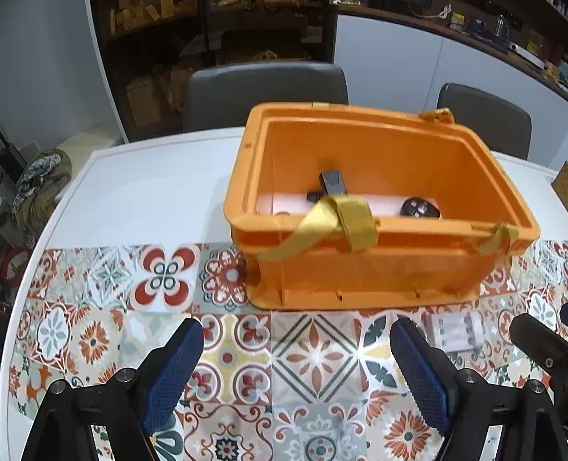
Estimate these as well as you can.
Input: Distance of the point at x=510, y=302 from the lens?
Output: 27.2 centimeters
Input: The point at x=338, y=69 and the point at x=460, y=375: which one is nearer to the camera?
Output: The point at x=460, y=375
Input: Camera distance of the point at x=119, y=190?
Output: 42.6 centimeters
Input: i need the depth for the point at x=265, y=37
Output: 99.2 centimeters
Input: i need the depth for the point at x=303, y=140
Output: 31.3 centimeters
